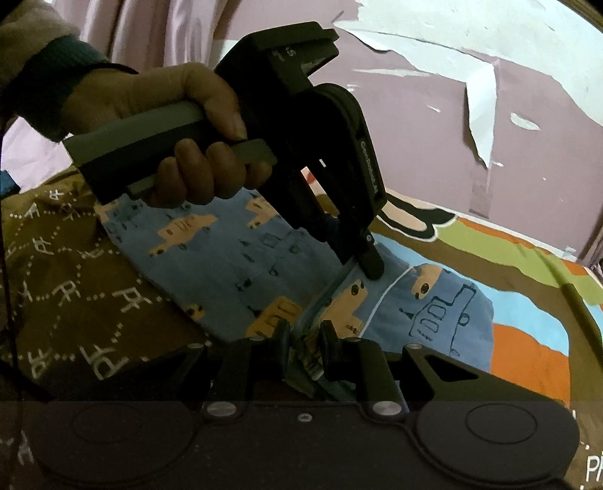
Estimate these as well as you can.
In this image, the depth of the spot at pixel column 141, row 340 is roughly 16.8 centimetres.
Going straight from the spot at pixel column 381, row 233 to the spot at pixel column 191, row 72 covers 27.8 centimetres.
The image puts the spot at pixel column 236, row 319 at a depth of 20.3 centimetres.
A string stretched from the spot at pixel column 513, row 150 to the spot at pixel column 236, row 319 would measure 53.4 centimetres.
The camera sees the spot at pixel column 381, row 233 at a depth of 33.8 centimetres.
